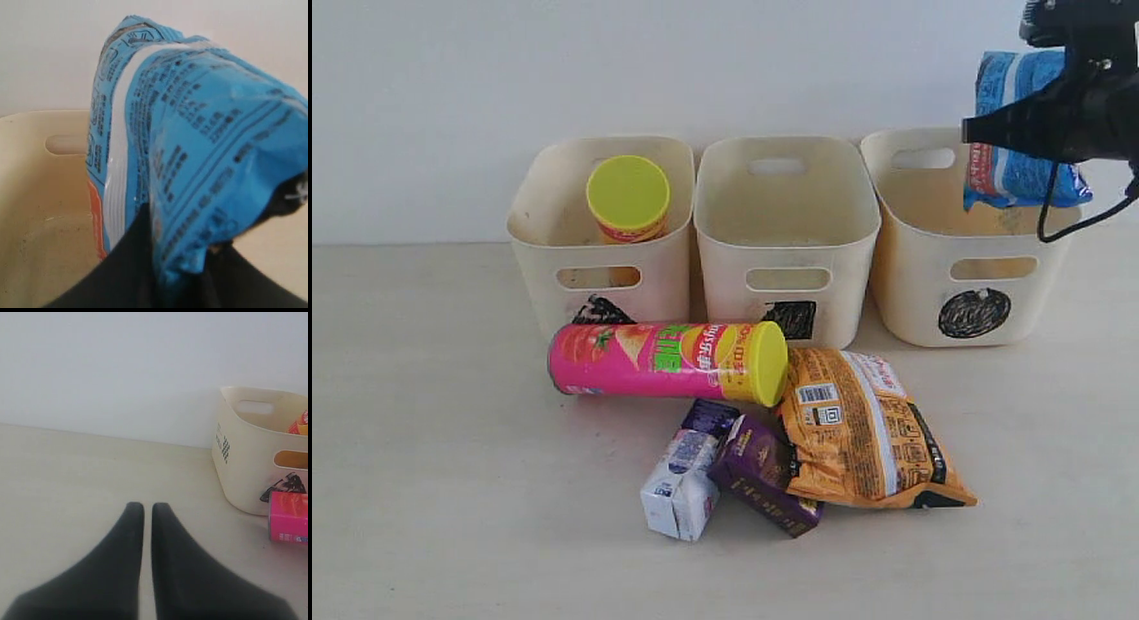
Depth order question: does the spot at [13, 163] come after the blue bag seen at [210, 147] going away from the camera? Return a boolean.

True

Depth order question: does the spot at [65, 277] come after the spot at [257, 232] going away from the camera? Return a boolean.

False

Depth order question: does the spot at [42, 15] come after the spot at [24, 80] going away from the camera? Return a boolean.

False

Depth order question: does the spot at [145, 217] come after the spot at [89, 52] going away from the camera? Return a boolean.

False

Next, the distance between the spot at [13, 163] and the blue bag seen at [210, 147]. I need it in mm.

255

